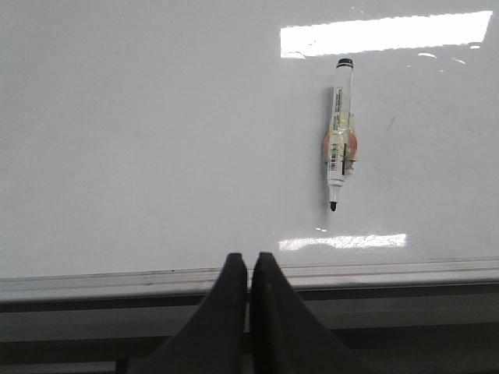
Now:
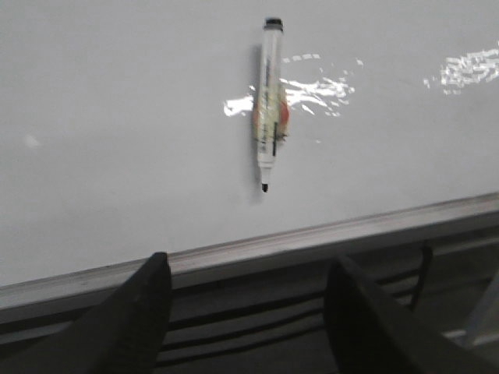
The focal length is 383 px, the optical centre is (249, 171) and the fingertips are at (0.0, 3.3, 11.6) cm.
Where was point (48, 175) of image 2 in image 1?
[136, 176]
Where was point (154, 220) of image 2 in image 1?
[223, 230]
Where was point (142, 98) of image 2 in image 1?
[226, 121]
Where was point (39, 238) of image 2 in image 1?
[117, 232]
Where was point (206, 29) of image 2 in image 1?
[286, 73]
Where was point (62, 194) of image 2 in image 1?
[145, 194]
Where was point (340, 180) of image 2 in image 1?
[409, 216]
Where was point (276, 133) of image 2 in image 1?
[345, 155]
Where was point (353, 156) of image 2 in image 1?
[422, 193]
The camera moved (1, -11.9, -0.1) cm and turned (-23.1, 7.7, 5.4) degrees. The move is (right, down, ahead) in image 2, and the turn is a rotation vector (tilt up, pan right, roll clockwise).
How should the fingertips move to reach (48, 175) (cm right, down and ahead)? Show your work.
In image 1: (136, 176)
Lens distortion: small
With the camera's turn undone = (136, 176) rotated by (23.1, -7.7, -5.4) degrees = (59, 25)
Parallax in y = 25 - 175 = -150 px
Pixels from centre = 25 - 171 = -146 px
Depth = (focal length · move down - pixels from centre · move ahead) / parallax = (383 · (-11.9) - (-146) · (-0.1)) / (-150) = (-4557.7 - 14.6) / (-150) = -4572.3 / (-150) = 30.5 cm
Right of the camera ≈ -15.8 cm
Down from the camera ≈ 0.3 cm
From the fingertips = (right, down, depth) - fingertips = (-15.8, 0.3, 30.5) - (0.0, 3.3, 11.6) = (-15.8, -3.0, 18.9) cm
Would closing now pinch that exact spot? no
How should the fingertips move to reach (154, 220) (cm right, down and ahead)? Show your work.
In image 1: (223, 230)
Lens distortion: small
With the camera's turn undone = (223, 230) rotated by (23.1, -7.7, -5.4) degrees = (167, 78)
Parallax in y = 78 - 220 = -142 px
Pixels from centre = 78 - 171 = -93 px
Depth = (focal length · move down - pixels from centre · move ahead) / parallax = (383 · (-11.9) - (-93) · (-0.1)) / (-142) = (-4557.7 - 9.3) / (-142) = -4567 / (-142) = 32.2 cm
Right of the camera = (x - centre x) · depth / focal length = (154 - 249) · 32.2 / 383 = -8.0 cm
Down from the camera = (y - centre y) · depth / focal length = (220 - 171) · 32.2 / 383 = 4.1 cm
From the fingertips = (right, down, depth) - fingertips = (-8.0, 4.1, 32.2) - (0.0, 3.3, 11.6) = (-8.0, 0.8, 20.6) cm
Would closing now pinch that exact spot? no
